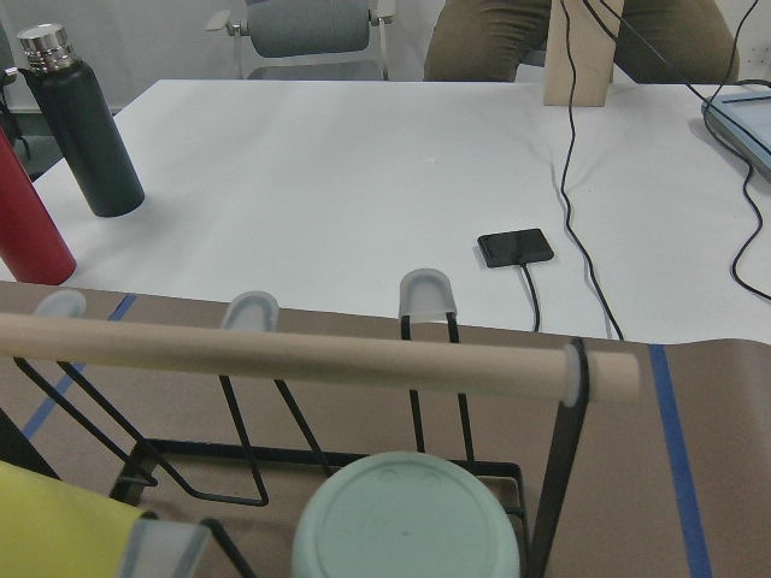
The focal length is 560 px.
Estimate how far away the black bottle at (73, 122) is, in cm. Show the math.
Real span ≈ 6.9 cm
Opposite edges: (52, 133), (106, 106)
Span in pixels = √((106 − 52)² + (133 − 106)²) = 60 px
Depth = focal length × real span / span in pixels = 560 × 6.9 / 60 = 64.4 cm
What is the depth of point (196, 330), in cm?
17.6
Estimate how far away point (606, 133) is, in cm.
81.9
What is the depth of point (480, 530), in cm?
14.5
